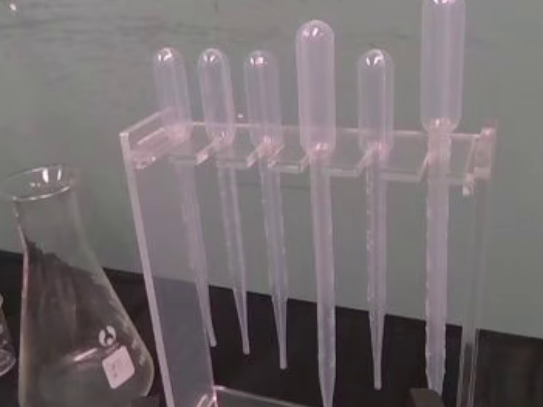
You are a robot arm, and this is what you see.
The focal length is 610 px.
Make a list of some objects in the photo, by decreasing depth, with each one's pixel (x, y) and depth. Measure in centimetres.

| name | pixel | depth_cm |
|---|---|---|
| plastic transfer pipette | [167, 65] | 26.2 |
| plastic transfer pipette | [212, 68] | 25.3 |
| plastic transfer pipette | [262, 84] | 24.1 |
| plastic transfer pipette | [375, 68] | 22.1 |

